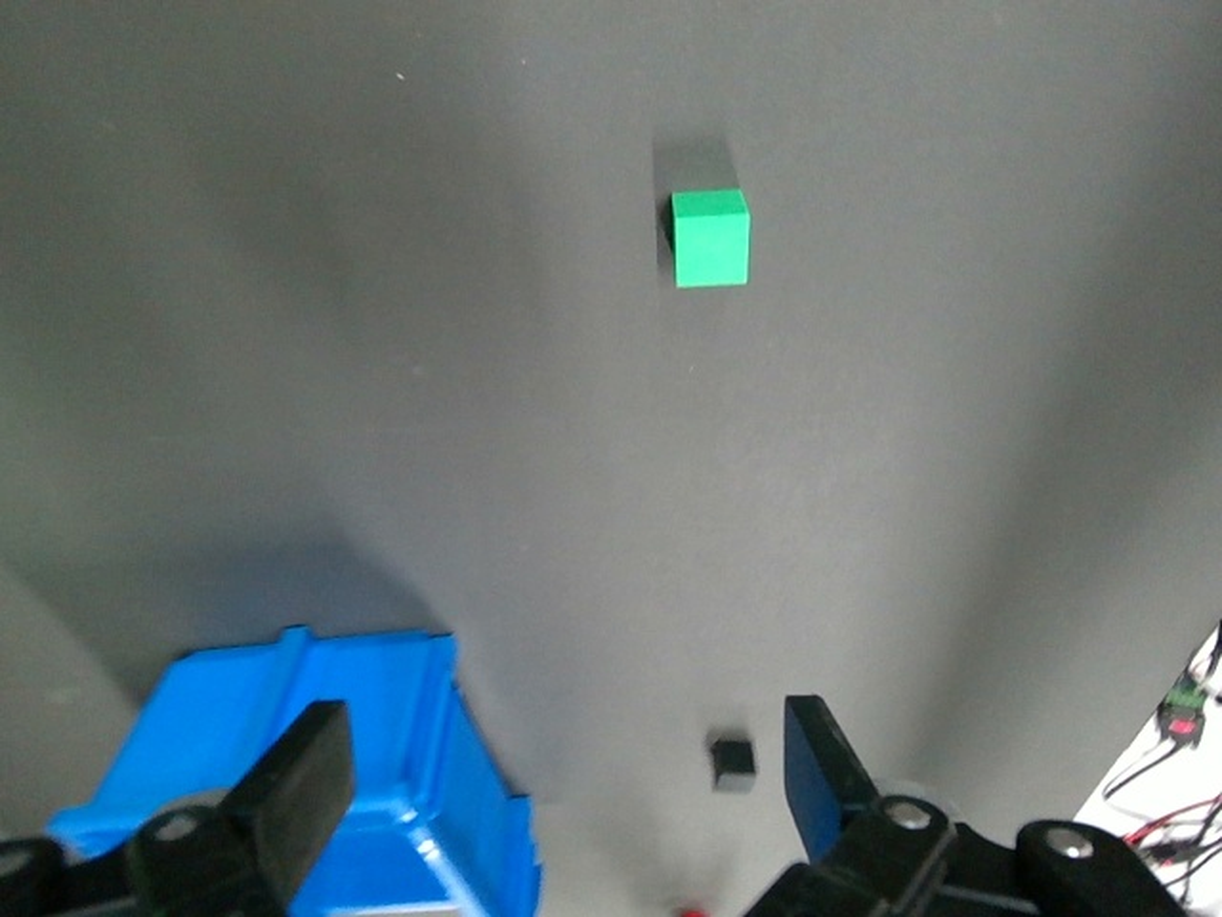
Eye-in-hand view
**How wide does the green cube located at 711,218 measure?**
About 3.5cm.

